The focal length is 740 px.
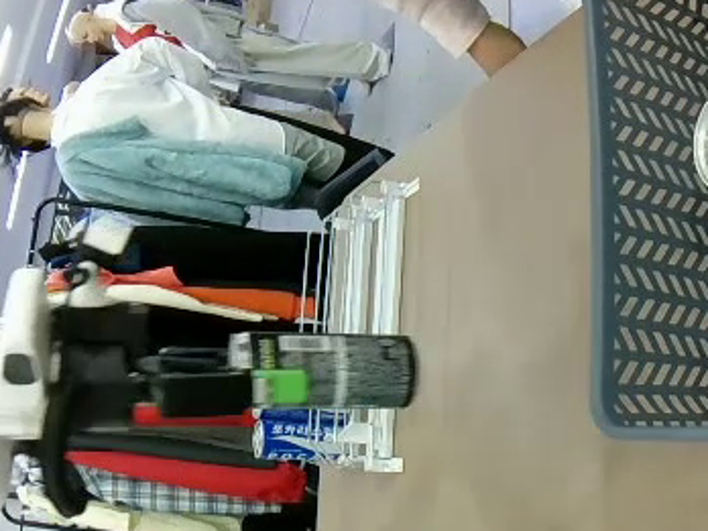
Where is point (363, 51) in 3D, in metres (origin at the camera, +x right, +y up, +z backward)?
(0.040, 1.022, -3.422)

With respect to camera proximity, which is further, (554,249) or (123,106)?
(123,106)

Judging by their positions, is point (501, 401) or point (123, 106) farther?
point (123, 106)

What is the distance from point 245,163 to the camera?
7.242ft

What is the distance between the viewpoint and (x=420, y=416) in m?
0.847

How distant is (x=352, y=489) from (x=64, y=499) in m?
0.619

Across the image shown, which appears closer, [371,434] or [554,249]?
[554,249]

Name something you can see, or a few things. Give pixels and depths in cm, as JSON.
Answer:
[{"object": "basket", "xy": [680, 308], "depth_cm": 40.1}]

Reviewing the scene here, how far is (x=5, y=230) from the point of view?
5084 millimetres

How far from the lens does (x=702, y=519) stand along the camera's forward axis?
0.427 m

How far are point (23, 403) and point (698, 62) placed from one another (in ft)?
1.639

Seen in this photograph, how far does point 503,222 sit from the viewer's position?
73.6 centimetres

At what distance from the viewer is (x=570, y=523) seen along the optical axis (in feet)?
1.823

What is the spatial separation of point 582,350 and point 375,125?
3.067 m

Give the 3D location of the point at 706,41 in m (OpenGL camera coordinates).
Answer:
(0.246, 0.164, -0.465)

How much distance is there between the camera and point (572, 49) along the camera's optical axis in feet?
2.177

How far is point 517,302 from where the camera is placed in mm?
690

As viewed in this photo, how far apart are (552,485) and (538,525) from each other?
0.040 meters
